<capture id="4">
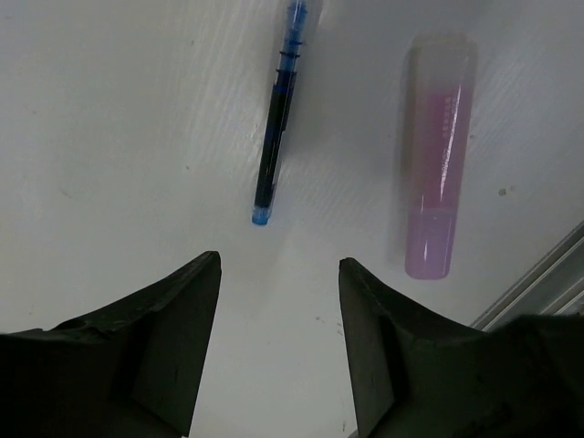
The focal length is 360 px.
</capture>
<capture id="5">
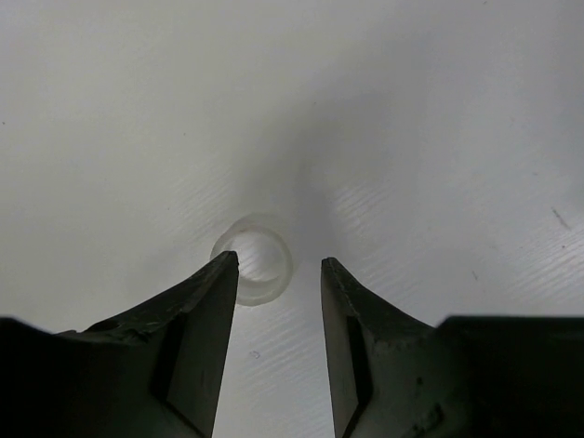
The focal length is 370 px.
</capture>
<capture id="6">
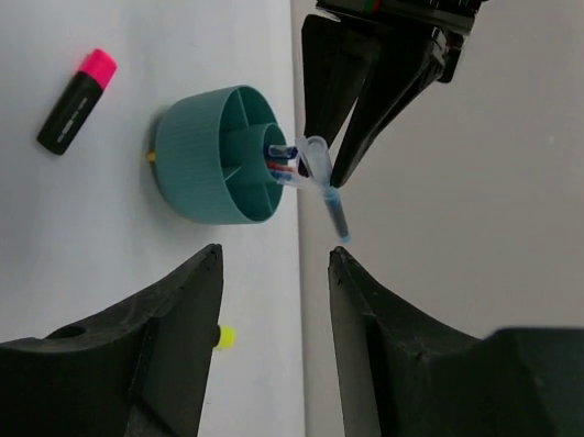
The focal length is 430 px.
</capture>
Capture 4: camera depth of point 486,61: 15 cm
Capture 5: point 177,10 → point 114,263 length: 17 cm
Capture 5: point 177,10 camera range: 23 cm
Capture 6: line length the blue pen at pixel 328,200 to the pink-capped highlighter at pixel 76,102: 24 cm
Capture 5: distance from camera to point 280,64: 23 cm
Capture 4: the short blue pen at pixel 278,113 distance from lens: 17 cm
